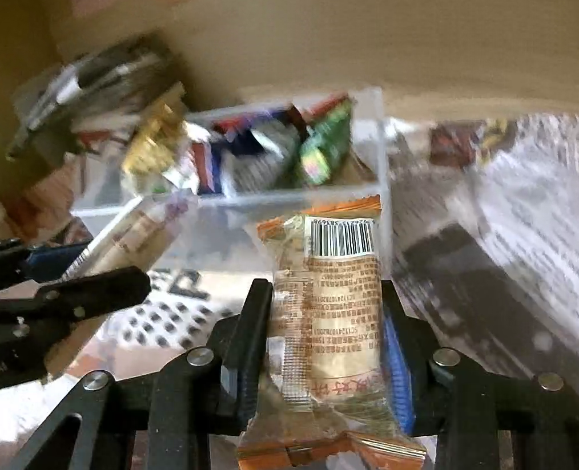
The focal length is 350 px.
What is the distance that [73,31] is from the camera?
42.9 centimetres

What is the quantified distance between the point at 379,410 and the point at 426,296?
143mm

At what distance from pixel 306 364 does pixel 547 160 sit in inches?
13.49

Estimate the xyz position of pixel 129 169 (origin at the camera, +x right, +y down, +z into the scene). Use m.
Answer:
(-0.128, -0.050, 0.259)

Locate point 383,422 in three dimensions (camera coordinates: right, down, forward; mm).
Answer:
(25, 53, 87)

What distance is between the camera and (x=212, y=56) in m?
0.402

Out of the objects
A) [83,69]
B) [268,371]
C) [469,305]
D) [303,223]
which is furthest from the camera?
[83,69]

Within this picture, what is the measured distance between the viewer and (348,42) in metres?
0.339

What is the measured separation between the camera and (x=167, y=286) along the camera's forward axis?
0.277 meters

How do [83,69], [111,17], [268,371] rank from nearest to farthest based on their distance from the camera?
[268,371] < [83,69] < [111,17]

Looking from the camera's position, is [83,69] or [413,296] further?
[83,69]

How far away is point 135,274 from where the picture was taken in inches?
5.83

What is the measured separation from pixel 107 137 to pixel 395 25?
35.0 cm

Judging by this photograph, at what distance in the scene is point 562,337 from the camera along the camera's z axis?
157 mm

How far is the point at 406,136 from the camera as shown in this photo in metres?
0.366

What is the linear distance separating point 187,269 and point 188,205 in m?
0.124

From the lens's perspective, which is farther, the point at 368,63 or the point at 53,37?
the point at 53,37

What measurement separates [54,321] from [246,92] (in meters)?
0.381

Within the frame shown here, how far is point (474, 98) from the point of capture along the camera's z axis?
1.083ft

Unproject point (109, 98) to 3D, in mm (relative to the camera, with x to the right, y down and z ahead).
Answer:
(-218, -156, 361)

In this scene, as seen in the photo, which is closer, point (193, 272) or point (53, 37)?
point (193, 272)

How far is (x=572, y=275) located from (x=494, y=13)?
26.0 cm

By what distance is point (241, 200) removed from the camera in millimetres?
215
